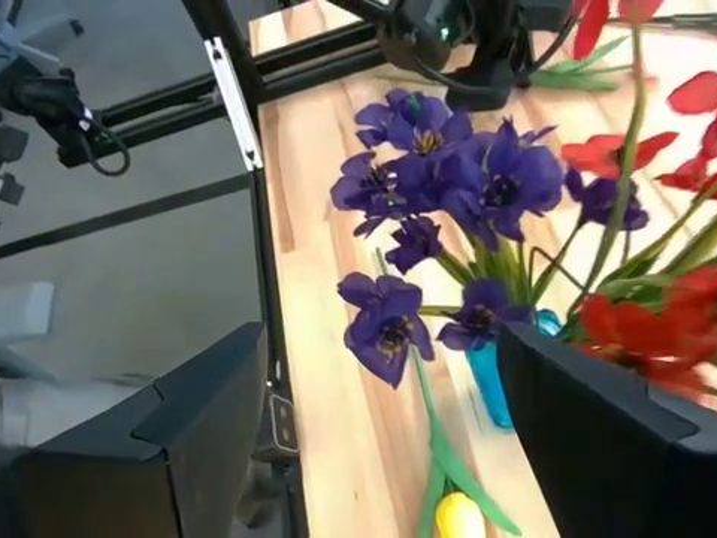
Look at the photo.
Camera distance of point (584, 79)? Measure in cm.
53.3 centimeters or so.
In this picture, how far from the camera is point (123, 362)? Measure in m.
Roughly 1.462 meters from the viewpoint.
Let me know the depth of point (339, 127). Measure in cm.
Roughly 58.2 centimeters.
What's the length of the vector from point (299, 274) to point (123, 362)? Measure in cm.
Around 119.7 centimeters.
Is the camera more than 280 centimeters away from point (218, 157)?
No
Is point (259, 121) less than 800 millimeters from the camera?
Yes
